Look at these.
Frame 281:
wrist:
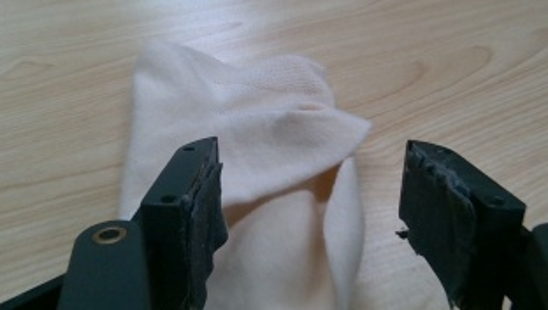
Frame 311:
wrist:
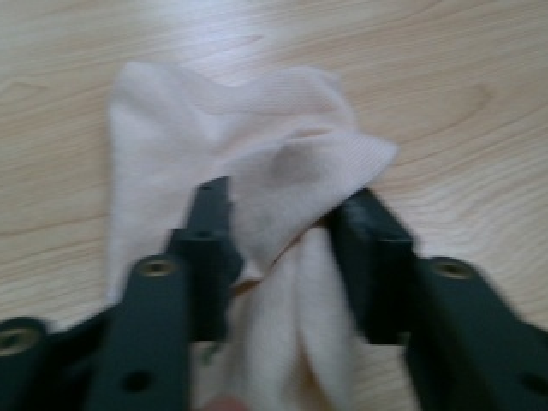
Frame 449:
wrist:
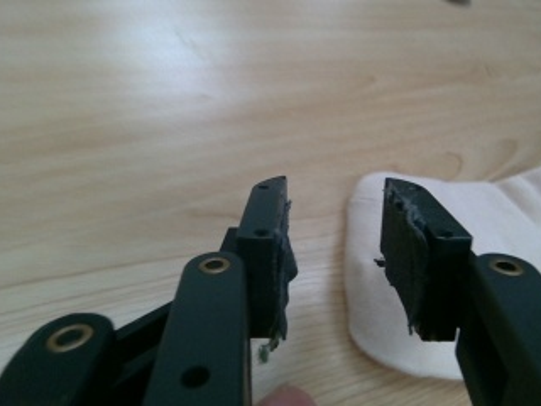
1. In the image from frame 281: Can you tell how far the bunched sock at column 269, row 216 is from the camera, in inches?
4.7 inches
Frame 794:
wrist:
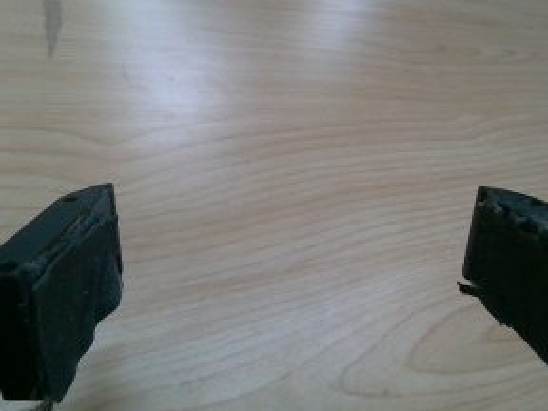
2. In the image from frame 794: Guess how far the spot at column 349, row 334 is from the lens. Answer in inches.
5.7 inches
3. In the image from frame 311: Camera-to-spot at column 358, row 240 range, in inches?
3.1 inches
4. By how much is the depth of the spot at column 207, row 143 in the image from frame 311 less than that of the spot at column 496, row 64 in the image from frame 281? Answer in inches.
3.3 inches
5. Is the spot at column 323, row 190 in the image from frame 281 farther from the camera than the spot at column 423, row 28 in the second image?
No
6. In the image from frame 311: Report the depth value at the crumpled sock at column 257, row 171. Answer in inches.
3.9 inches
